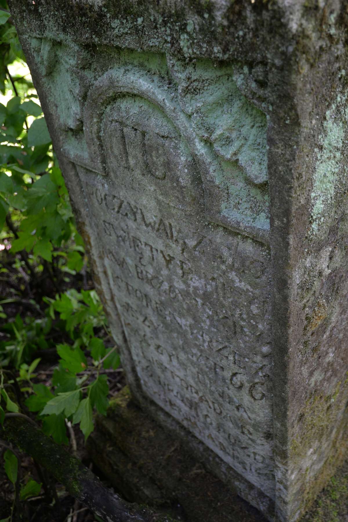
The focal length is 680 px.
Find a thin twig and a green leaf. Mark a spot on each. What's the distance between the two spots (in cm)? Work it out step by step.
Thin twig: at (72, 437), depth ≈ 145.4 cm
Green leaf: at (84, 417), depth ≈ 119.3 cm
Gap across the image ≈ 11.9 cm
Depth gap = 145.4 - 119.3 = 26.1 cm
Total distance = sqrt(gap across the image^2 + depth gap^2) = sqrt(11.9^2 + 26.1^2) = 28.7 cm
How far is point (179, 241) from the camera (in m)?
0.952
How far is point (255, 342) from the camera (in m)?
0.920
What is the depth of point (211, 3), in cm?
73.3
